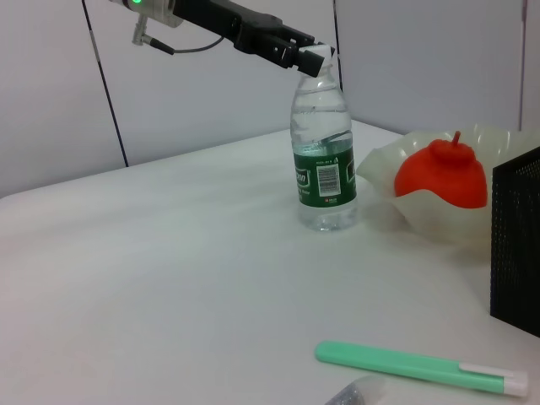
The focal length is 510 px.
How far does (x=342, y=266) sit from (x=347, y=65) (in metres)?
0.553

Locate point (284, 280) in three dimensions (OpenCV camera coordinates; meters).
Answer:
(0.008, 0.067, 0.444)

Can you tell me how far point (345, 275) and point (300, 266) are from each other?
45 mm

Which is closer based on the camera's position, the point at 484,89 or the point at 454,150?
the point at 454,150

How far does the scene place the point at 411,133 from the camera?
1.926ft

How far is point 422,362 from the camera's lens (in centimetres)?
31.3

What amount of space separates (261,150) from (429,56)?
0.953 ft

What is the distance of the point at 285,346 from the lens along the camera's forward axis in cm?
36.1

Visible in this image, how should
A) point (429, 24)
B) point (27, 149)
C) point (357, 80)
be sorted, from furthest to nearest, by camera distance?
point (357, 80)
point (27, 149)
point (429, 24)

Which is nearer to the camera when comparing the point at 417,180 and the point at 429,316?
the point at 429,316

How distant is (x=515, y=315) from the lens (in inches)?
13.52

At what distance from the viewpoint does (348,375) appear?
0.326 meters

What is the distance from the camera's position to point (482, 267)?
422 mm

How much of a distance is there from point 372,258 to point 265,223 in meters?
0.147

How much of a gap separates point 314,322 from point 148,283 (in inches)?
6.73

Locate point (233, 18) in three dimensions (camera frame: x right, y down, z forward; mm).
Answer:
(-40, -175, 483)

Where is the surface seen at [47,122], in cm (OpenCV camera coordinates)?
(-34.9, -12.4, 79.0)

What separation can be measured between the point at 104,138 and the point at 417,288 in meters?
0.602

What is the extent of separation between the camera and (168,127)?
0.866 metres

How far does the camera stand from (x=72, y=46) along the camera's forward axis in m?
0.770

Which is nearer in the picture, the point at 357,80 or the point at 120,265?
the point at 120,265

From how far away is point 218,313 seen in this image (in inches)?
16.20

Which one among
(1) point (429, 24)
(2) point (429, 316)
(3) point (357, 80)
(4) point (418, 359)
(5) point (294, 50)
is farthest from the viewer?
(3) point (357, 80)
